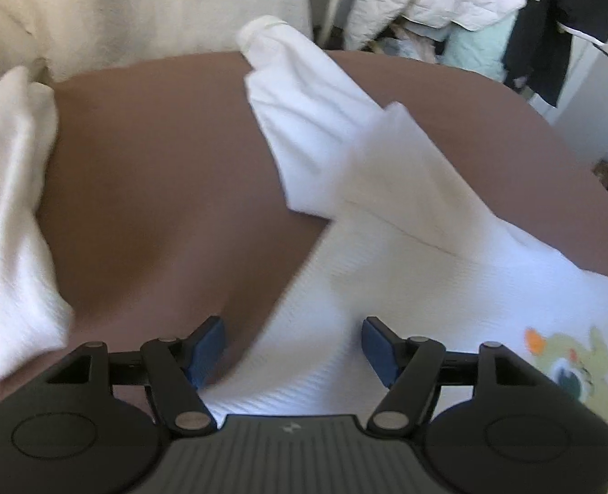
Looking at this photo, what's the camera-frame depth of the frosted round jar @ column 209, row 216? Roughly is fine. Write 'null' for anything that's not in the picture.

null

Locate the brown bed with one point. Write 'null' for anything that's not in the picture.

column 159, row 183

